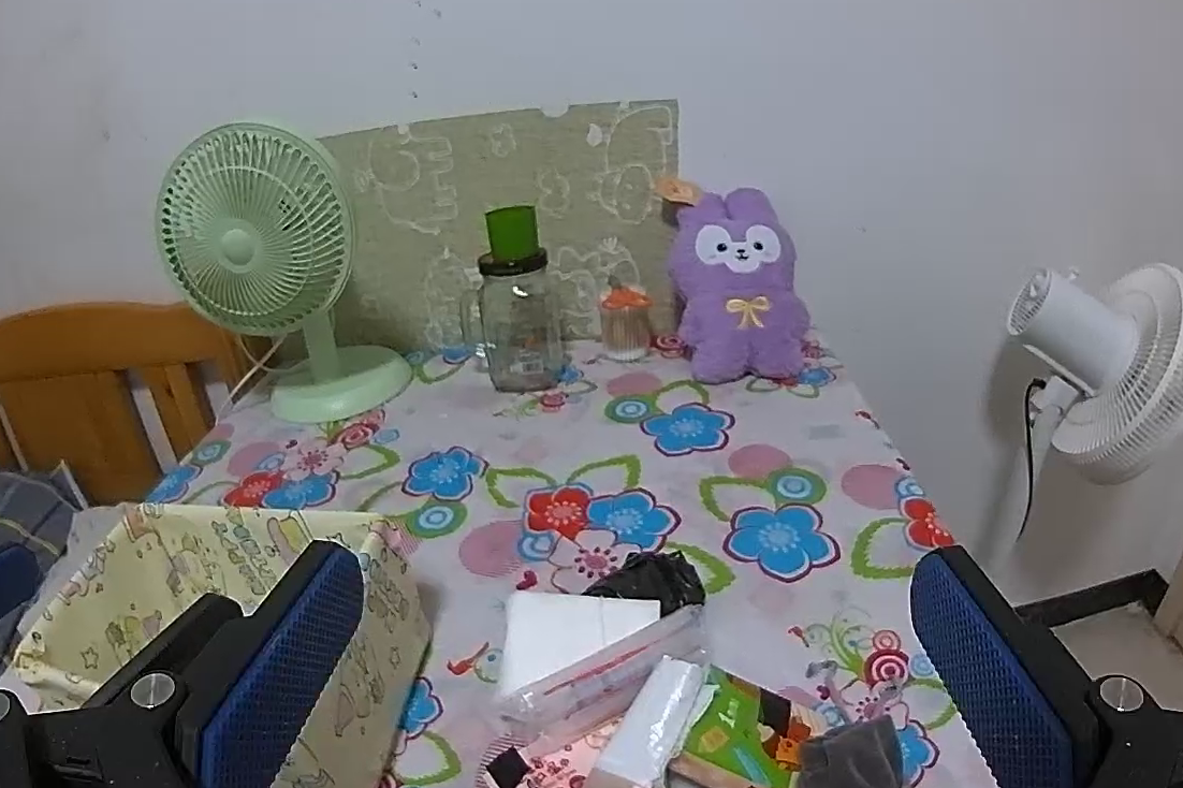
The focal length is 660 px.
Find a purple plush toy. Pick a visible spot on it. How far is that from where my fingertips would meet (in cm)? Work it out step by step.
Where the fingertips would meet: pixel (640, 543), depth ≈ 12.9 cm
Purple plush toy: pixel (733, 258), depth ≈ 69.0 cm
Ahead = object depth - fingertip depth = 69.0 - 12.9 = 56.1 cm
Right of the fingertips ≈ 10.3 cm
Down from the fingertips ≈ -14.5 cm
Distance = √(ahead² + right² + down²) = √(56.1² + 10.3² + (-14.5)²) = 58.9 cm
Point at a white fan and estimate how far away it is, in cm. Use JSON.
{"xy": [1133, 359], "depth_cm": 62.5}
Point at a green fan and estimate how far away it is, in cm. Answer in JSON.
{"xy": [256, 218], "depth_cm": 52.5}
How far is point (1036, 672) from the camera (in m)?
0.071
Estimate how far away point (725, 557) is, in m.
0.439
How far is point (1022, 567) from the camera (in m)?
1.035
